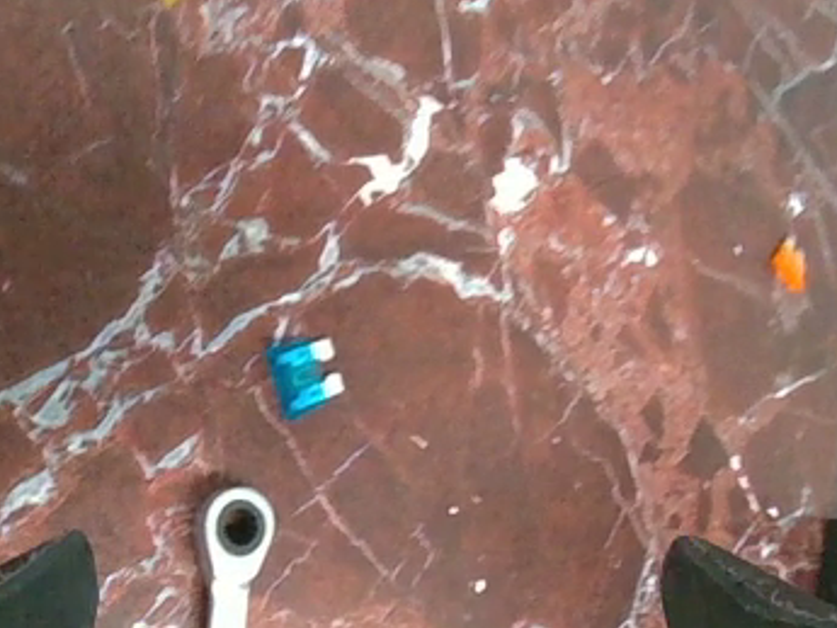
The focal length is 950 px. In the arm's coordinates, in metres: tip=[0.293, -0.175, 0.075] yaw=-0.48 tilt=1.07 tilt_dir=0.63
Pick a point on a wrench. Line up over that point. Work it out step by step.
Wrench: at (236, 520)
Going straight down, the gripper lands at: (128, 519)
Error right in the image ≈ 0.026 m
Error up in the image ≈ -0.001 m
Image right, in the arm's axes = (cos(yaw), sin(yaw)) = (cos(-0.48), sin(-0.48)) = (0.887, -0.462)
Image up, in the arm's axes = (-sin(yaw), cos(yaw)) = (0.462, 0.887)
Move = error right * image right + error up * image up = 0.026 * (0.887, -0.462) + (-0.001) * (0.462, 0.887) = (0.023, -0.013) m
Target = tip + move = (0.293, -0.175) + (0.023, -0.013) = (0.316, -0.188) m
Distance to move = sqrt(0.023^2 + (-0.013)^2) = 0.026 m
Lined up already (within 0.02 m)? 0.026 >= 0.02, so no
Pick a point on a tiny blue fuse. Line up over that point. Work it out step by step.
Tiny blue fuse: at (299, 362)
Going straight down, the gripper lands at: (128, 519)
Error right in the image ≈ 0.043 m
Error up in the image ≈ 0.038 m
Image right, in the arm's axes = (cos(yaw), sin(yaw)) = (cos(-0.48), sin(-0.48)) = (0.887, -0.462)
Image up, in the arm's axes = (-sin(yaw), cos(yaw)) = (0.462, 0.887)
Move = error right * image right + error up * image up = 0.043 * (0.887, -0.462) + 0.038 * (0.462, 0.887) = (0.056, 0.014) m
Target = tip + move = (0.293, -0.175) + (0.056, 0.014) = (0.349, -0.161) m
Distance to move = sqrt(0.056^2 + 0.014^2) = 0.058 m
Lined up already (within 0.02 m)? 0.058 >= 0.02, so no
